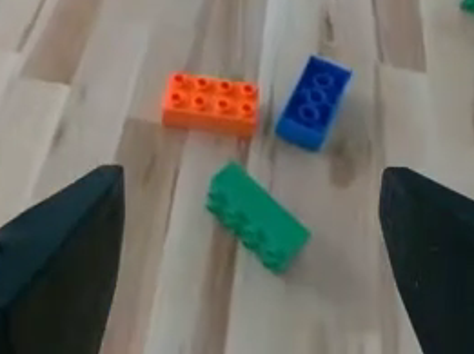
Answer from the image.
How much distance lies between the blue brick located at (311,106) and the red-orange block located at (211,104), point to point? Roughly is fine. Tell me briefly.
Answer:
3 in
Estimate the distance between the camera and the blue brick located at (311,106). Roughly is fine. Tell me briefly.
Answer:
16 in, roughly.
Could you tell me whether the blue brick located at (311,106) would fit into a gap 2.8 in wide?
Answer:
yep
Does the green block located at (247,209) fit in 0.8 in of space side to side?
Answer:
nope
